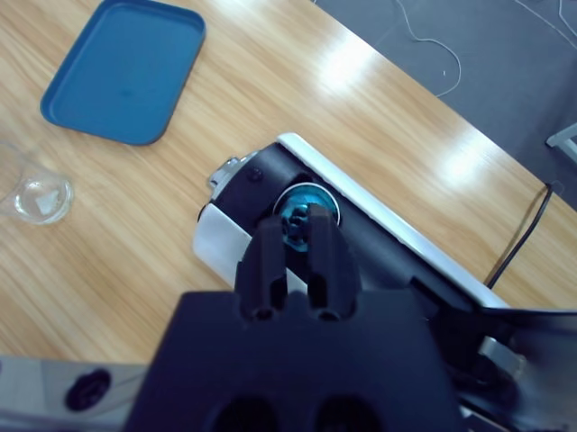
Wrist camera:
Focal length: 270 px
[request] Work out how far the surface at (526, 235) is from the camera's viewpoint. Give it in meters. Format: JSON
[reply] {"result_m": 0.381}
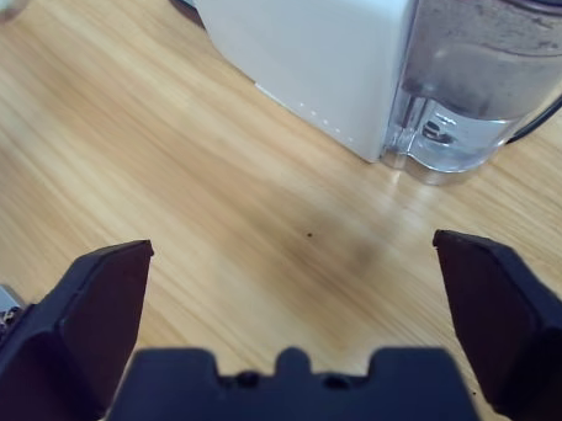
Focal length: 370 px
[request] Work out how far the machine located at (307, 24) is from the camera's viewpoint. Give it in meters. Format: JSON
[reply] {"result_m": 0.211}
